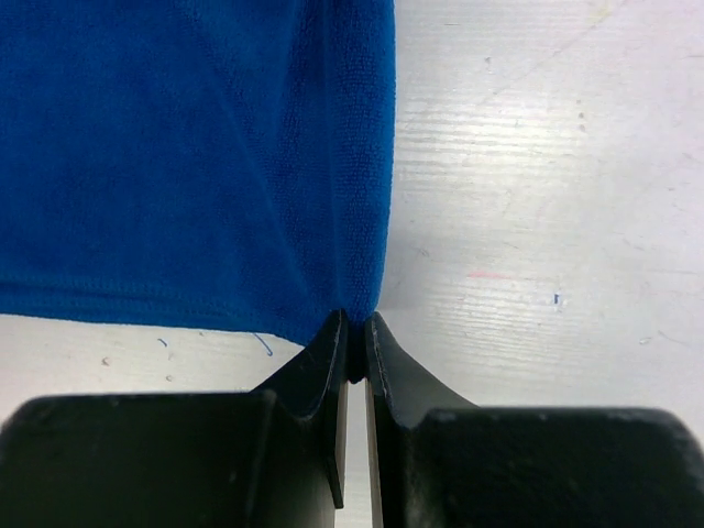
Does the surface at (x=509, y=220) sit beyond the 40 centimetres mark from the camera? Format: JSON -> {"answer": false}
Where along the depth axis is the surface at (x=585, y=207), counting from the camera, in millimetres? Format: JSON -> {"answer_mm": 181}
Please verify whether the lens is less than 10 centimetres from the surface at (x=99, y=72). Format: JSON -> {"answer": false}
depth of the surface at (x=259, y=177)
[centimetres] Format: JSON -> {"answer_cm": 17.7}
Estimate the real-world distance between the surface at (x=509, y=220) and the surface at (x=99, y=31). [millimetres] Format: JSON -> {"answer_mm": 190}
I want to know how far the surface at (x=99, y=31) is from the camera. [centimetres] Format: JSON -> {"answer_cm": 17.9}
